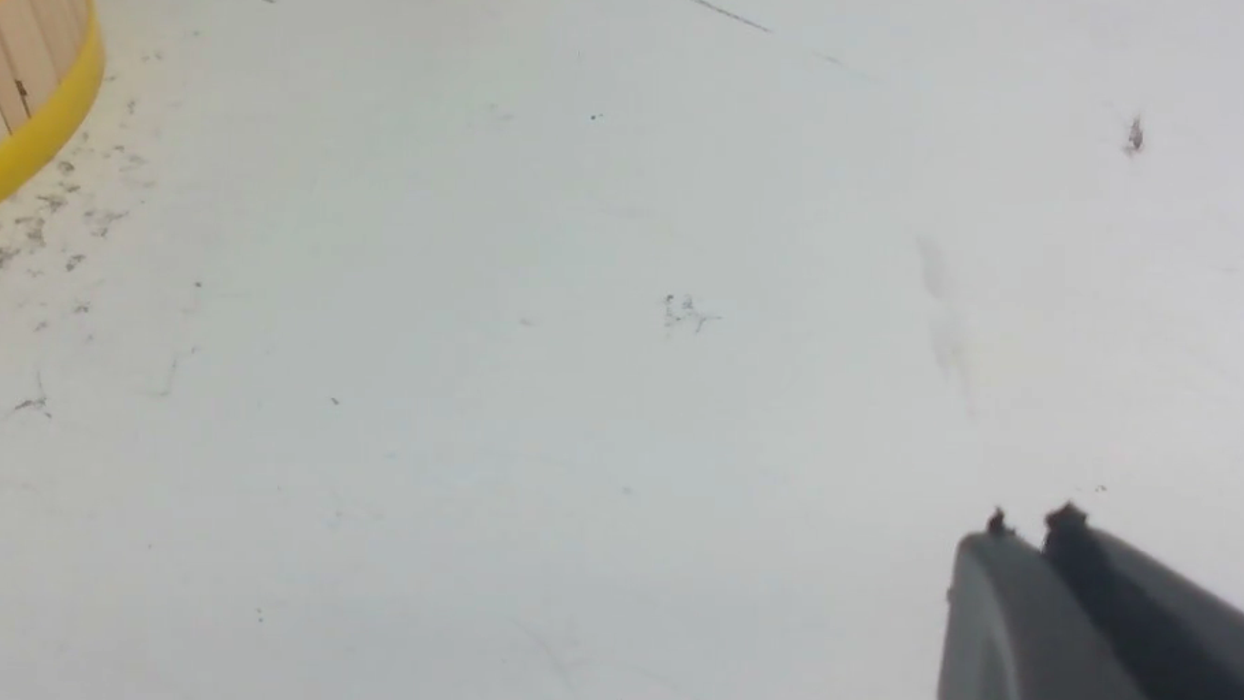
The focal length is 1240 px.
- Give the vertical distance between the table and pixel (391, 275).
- ~0.000 meters
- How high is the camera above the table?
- ~0.219 meters
